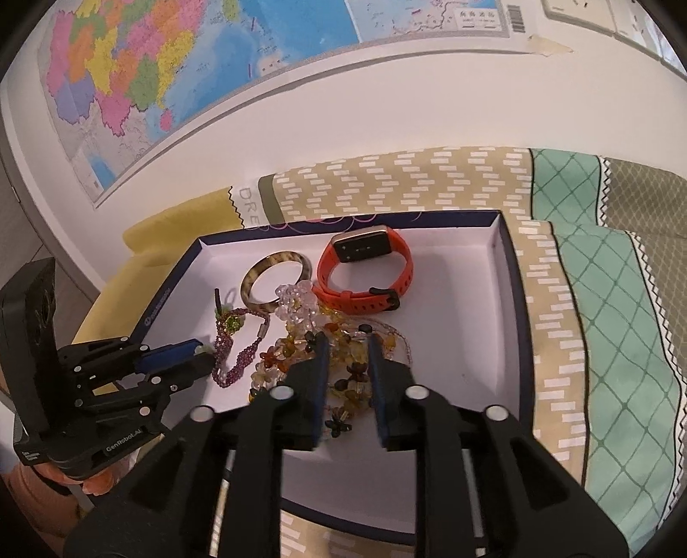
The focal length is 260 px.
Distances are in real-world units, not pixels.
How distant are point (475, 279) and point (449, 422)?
0.120 meters

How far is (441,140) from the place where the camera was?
0.215 m

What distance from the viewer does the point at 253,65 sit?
195 millimetres

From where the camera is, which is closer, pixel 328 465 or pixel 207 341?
pixel 328 465

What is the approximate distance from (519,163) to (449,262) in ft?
0.416

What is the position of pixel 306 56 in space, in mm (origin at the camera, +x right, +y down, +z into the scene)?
(-37, -207, 183)

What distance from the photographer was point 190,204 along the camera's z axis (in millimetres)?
348

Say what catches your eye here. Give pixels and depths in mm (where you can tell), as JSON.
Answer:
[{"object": "tray", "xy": [493, 343], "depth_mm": 128}, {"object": "patterned cloth", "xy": [601, 300]}]

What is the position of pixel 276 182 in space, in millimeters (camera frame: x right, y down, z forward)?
(-79, -106, 278)

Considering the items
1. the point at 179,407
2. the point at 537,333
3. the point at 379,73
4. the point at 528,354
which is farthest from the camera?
the point at 379,73

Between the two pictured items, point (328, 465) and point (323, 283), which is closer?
point (328, 465)

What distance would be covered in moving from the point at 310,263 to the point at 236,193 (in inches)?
6.77

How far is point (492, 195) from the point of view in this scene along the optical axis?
21.5 cm

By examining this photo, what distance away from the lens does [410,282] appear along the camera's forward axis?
169 mm

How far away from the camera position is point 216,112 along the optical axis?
243 mm

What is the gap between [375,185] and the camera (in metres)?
0.248

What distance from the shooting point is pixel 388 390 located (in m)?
0.078

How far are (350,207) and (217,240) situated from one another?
0.482 feet
